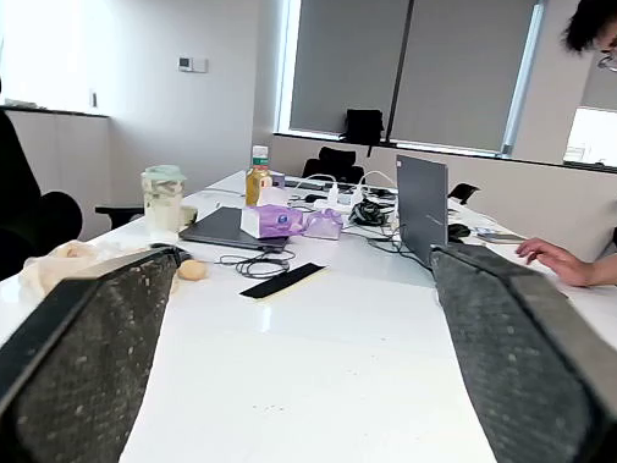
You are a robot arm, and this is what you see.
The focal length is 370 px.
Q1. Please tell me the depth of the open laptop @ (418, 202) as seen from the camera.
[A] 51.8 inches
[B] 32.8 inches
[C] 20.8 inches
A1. [B]

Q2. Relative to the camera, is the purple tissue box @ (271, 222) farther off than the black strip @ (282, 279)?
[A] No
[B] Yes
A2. [B]

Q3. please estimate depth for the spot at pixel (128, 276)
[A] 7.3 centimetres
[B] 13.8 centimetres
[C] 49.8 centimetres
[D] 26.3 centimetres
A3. [A]

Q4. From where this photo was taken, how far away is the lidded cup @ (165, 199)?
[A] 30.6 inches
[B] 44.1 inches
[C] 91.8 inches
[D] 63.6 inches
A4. [A]

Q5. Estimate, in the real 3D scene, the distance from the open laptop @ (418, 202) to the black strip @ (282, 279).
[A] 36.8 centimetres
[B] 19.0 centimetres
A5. [A]

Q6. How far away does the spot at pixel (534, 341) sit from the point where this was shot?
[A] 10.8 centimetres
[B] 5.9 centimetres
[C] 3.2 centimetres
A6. [B]

